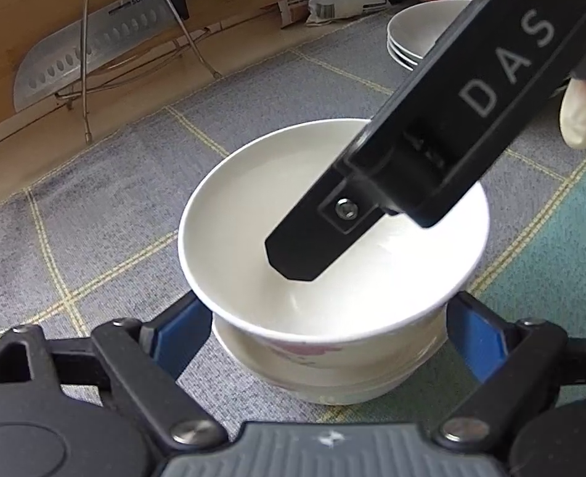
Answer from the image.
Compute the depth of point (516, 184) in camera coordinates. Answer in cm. 28.2 cm or so.
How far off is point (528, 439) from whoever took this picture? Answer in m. I'd estimate 0.056 m.
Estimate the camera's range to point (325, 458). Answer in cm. Maybe 5.8 cm.
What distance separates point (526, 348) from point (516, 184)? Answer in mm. That's roughly 229 mm.
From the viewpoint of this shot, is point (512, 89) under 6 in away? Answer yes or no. Yes
